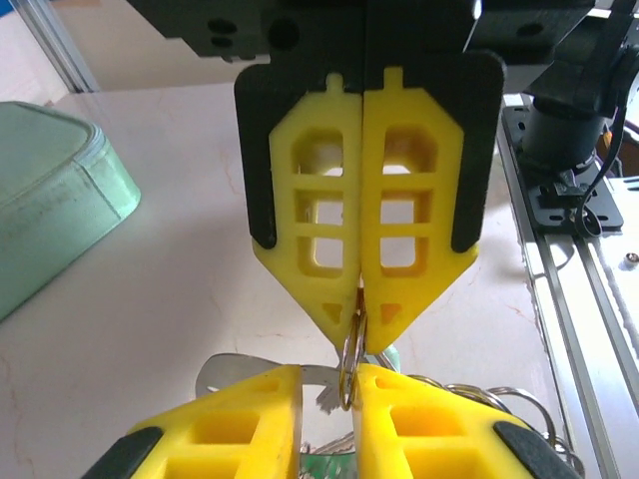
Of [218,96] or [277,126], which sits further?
[218,96]

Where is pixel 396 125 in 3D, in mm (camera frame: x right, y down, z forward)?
(15, -22, 76)

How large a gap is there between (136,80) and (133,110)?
18.5 centimetres

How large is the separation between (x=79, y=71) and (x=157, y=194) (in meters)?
0.48

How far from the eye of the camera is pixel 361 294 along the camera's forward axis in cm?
9.2

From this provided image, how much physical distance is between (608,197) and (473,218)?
34.9 cm

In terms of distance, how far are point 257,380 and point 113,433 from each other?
10.04 inches

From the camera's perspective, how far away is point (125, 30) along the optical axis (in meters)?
0.69

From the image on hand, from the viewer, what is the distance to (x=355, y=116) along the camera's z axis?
2.98 inches

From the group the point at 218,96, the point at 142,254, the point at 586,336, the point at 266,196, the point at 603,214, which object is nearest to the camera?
the point at 266,196

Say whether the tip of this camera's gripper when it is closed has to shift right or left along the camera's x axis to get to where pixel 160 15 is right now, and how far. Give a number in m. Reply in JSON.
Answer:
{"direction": "left", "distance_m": 0.035}

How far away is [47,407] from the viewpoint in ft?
0.96

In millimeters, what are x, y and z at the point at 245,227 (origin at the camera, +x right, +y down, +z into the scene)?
(-76, -12, 397)

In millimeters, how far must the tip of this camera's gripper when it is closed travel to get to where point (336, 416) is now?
185

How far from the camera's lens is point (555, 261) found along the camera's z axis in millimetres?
316

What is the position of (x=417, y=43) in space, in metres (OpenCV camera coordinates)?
(0.017, -0.035, 0.070)

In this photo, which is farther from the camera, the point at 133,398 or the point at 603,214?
the point at 603,214

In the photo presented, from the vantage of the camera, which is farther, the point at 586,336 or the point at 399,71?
the point at 586,336

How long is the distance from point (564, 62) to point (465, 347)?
226 millimetres

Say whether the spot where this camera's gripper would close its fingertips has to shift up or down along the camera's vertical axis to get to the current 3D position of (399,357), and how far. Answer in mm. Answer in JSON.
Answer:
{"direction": "down", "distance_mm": 50}

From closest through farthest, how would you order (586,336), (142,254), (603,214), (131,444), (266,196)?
(131,444) → (266,196) → (586,336) → (603,214) → (142,254)

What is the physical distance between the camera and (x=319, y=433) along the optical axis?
253 millimetres

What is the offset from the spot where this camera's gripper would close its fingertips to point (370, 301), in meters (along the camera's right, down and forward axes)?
(0.010, -0.020, -0.003)

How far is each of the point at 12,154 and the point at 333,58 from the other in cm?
44.5

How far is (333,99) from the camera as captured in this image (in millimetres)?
75

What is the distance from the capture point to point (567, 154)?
0.35 metres

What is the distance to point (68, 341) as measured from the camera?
331 mm
